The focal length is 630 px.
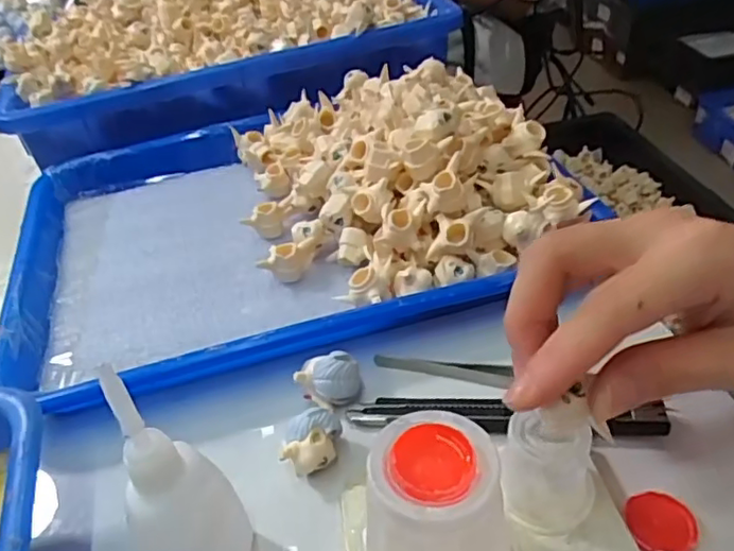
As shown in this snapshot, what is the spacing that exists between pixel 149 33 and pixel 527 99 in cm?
77.0

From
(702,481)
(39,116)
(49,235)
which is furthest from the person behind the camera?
(39,116)

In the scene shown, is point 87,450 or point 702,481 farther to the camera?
point 87,450

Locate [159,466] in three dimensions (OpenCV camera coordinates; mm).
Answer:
(-64, 59, 189)

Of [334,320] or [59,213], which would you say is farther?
[59,213]

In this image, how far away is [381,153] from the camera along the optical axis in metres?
0.355

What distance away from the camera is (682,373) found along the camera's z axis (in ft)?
0.673

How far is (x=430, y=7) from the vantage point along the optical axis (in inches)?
21.48

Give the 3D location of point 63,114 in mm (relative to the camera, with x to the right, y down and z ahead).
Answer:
(-222, -116, 462)

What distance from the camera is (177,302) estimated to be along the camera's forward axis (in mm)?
360

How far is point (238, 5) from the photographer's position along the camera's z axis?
0.589m

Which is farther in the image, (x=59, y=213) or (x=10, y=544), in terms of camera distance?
(x=59, y=213)

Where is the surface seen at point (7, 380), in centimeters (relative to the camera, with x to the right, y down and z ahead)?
(-17.4, 5.1, 29.7)

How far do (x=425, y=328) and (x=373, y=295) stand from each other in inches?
1.28

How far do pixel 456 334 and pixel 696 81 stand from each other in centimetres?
190.7

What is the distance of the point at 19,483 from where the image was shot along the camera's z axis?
215mm

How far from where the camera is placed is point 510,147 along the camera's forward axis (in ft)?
1.225

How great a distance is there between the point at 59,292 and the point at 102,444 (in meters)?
0.126

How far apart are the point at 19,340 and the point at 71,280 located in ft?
0.233

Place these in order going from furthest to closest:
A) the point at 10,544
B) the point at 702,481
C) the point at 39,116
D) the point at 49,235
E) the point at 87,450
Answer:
the point at 39,116 > the point at 49,235 > the point at 87,450 > the point at 702,481 > the point at 10,544

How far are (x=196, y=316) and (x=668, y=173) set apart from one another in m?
0.701

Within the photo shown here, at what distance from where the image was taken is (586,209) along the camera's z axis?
0.336 m

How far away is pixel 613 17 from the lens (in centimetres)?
211.0
